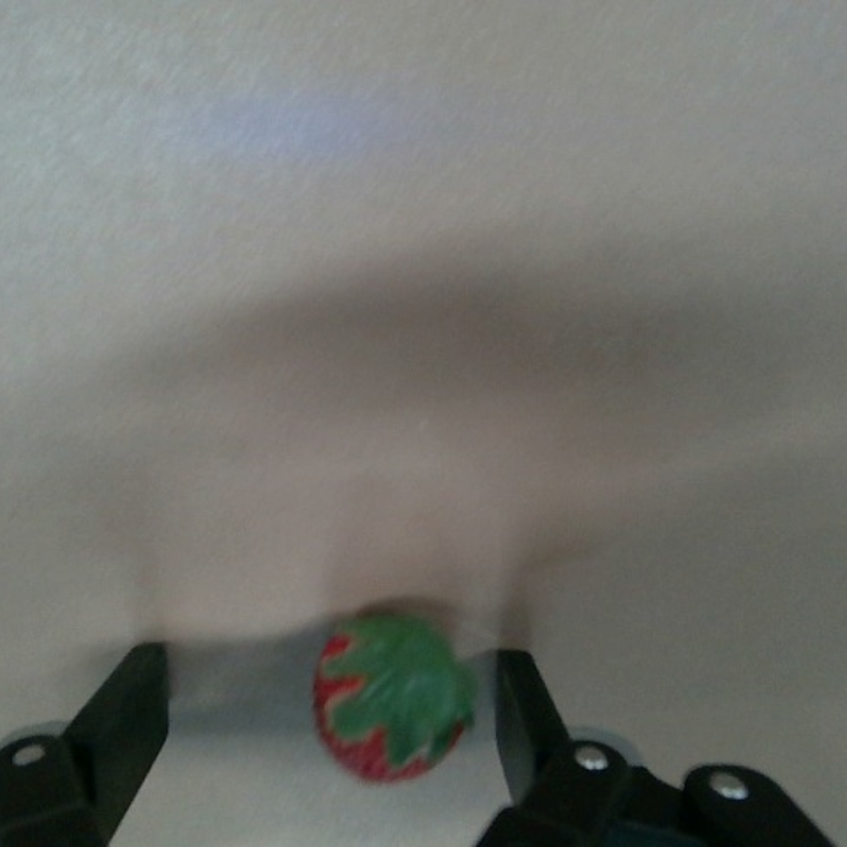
The strawberry at x=396, y=696 sits on which side of the fingers, left or right?
right
